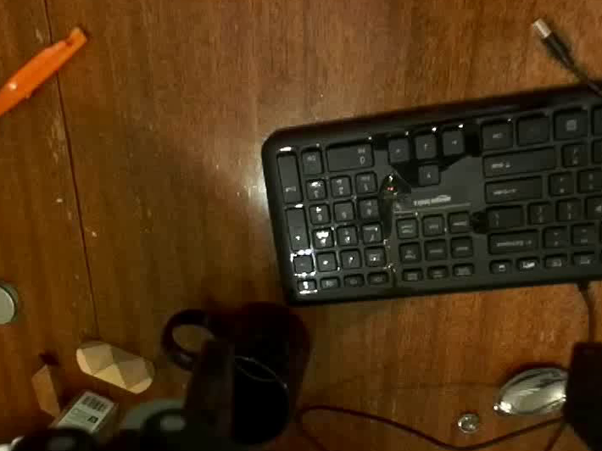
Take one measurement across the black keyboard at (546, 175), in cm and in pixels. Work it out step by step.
Actual span ≈ 13.5 cm
Endpoints: (539, 92), (555, 282)
Apparent span = √((555 − 539)² + (282 − 92)²) = 191 px
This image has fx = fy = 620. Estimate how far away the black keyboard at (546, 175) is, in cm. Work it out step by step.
Depth = focal length × actual span ÷ apparent span = 620 × 13.5 ÷ 191 = 43.8 cm
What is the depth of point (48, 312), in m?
0.584
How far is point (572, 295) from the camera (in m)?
0.479
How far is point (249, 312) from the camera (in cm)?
52.4
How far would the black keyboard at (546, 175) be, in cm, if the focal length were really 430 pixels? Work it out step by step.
Depth = focal length × actual span ÷ apparent span = 430 × 13.5 ÷ 191 = 30.4 cm
